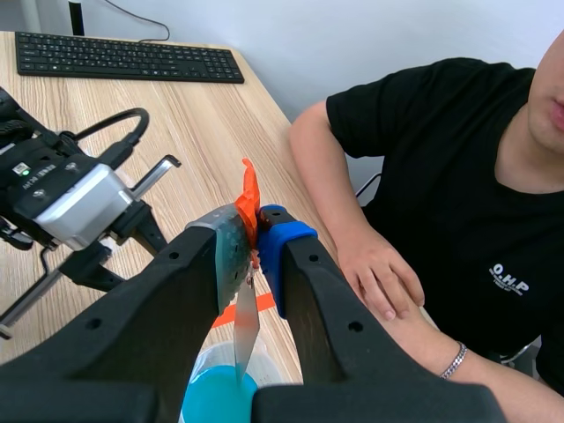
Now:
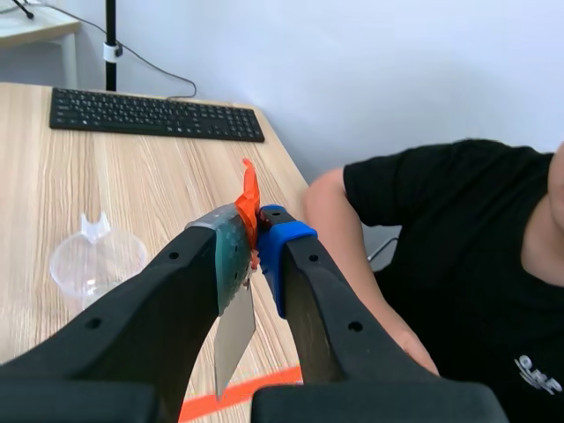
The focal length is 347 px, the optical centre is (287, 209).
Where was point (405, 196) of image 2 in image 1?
[386, 123]
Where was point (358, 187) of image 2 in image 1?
[341, 118]
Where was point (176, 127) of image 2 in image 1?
[152, 70]
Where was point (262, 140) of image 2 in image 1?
[241, 81]
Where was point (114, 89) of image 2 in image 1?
[81, 32]
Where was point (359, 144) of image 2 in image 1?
[341, 80]
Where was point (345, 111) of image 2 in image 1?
[325, 46]
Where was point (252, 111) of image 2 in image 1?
[229, 51]
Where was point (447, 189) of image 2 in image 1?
[426, 112]
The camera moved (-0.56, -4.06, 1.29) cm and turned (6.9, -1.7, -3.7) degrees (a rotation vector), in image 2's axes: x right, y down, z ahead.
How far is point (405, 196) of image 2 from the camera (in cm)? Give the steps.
Match in image 1: (386, 123)
Lens distortion: small
Corrected for the turn = (386, 123) rotated by (-6.9, 1.7, 3.7) degrees = (399, 172)
Parallax in y = 172 - 196 = -24 px
Pixels from centre = 172 - 209 = -37 px
Depth = (focal length * move down - pixels from centre * move ahead) / parallax = (347 * (-4.06) - (-37) * 1.29) / (-24) = (-1408.82 - (-47.73)) / (-24) = -1361.09 / (-24) = 56.7 cm
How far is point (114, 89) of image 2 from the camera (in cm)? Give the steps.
Match in image 1: (81, 32)
Lens distortion: small
Corrected for the turn = (81, 32) rotated by (-6.9, 1.7, 3.7) degrees = (115, 73)
Parallax in y = 73 - 89 = -16 px
Pixels from centre = 73 - 209 = -136 px
Depth = (focal length * move down - pixels from centre * move ahead) / parallax = (347 * (-4.06) - (-136) * 1.29) / (-16) = (-1408.82 - (-175.44)) / (-16) = -1233.38 / (-16) = 77.1 cm
